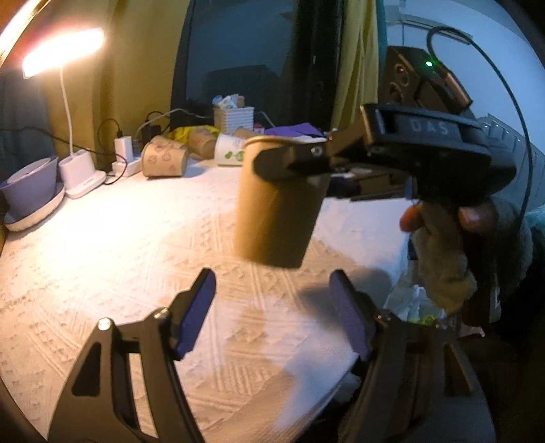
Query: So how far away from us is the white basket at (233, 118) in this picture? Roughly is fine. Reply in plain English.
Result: The camera depth at the white basket at (233, 118) is 21 inches.
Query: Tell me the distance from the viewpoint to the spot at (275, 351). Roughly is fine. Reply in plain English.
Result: Along the camera's viewing axis, the spot at (275, 351) is 5 inches out.
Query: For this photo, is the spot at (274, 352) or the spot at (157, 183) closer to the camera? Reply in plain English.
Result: Of the spot at (274, 352) and the spot at (157, 183), nearest the camera position is the spot at (274, 352).
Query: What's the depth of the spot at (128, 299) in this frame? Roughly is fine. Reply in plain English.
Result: The range from the camera to the spot at (128, 299) is 6 inches.
